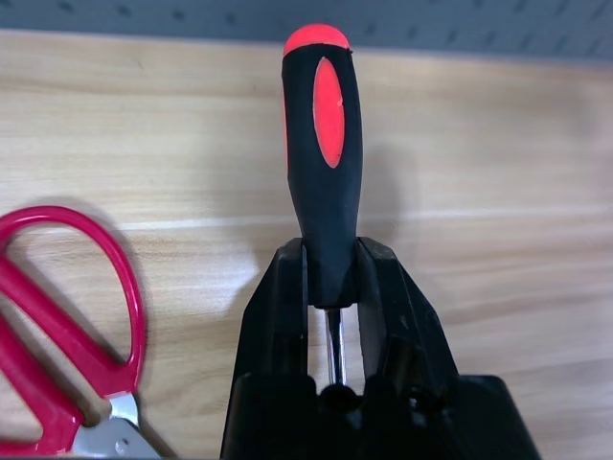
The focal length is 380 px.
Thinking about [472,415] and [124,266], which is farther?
[124,266]

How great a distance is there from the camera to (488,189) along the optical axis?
20.4 centimetres

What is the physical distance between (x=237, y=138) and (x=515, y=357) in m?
0.173

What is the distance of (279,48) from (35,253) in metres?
0.154

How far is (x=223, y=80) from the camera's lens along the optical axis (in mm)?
193

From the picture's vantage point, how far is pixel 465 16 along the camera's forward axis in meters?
0.195

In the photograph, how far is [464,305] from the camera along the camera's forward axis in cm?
18.3

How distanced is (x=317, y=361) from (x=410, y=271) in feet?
0.207

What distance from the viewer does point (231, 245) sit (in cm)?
17.2

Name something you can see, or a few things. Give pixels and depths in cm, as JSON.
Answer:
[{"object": "red-handled scissors", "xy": [58, 330], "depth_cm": 14.6}, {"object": "black-and-orange handle", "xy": [322, 163], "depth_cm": 11.7}]

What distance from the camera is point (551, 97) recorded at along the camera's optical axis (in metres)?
0.228

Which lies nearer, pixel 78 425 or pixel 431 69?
pixel 78 425

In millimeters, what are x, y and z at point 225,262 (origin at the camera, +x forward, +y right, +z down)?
(169, -36, 15)

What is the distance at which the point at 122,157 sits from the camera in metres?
0.174

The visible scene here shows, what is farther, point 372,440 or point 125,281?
point 125,281

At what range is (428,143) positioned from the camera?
205 mm

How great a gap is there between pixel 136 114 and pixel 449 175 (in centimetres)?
16.3

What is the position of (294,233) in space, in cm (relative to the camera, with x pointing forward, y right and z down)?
(17.8, -0.5, 0.2)
